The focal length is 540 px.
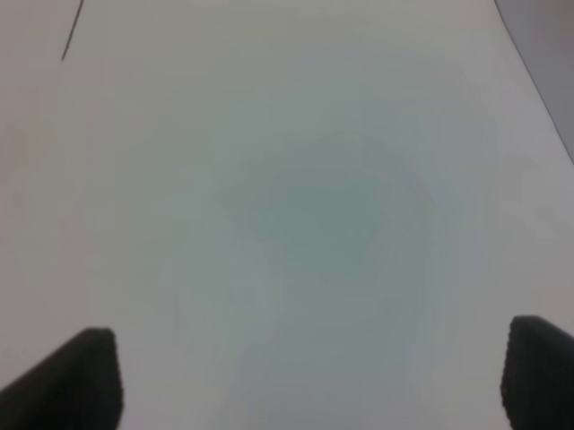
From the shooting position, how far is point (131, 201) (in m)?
0.443

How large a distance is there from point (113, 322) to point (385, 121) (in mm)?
306

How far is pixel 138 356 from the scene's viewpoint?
36.2 centimetres

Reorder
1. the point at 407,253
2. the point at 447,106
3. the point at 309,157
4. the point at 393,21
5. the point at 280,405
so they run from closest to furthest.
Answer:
the point at 280,405, the point at 407,253, the point at 309,157, the point at 447,106, the point at 393,21

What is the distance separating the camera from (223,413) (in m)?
0.343

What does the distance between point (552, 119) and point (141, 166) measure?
0.391 m

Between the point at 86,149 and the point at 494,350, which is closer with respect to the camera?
the point at 494,350

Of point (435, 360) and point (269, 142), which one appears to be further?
point (269, 142)

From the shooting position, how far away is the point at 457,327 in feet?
1.288

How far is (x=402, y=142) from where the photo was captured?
1.663 ft

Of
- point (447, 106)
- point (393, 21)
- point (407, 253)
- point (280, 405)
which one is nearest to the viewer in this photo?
point (280, 405)

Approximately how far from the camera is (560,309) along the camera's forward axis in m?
0.408

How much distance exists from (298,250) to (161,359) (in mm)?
129

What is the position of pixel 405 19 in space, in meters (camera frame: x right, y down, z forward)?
(0.135, -0.227, 0.635)

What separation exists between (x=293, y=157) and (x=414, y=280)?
154mm

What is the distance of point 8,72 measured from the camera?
0.527m

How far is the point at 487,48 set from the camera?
1.998 ft

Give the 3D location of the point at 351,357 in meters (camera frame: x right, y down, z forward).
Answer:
(0.042, 0.097, 0.372)

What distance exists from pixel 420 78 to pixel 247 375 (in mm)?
362

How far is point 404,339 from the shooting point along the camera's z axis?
38.3 cm

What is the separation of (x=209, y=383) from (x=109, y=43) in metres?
0.379

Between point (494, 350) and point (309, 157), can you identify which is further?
point (309, 157)

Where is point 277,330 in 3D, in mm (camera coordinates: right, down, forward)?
(-8, 80, 381)
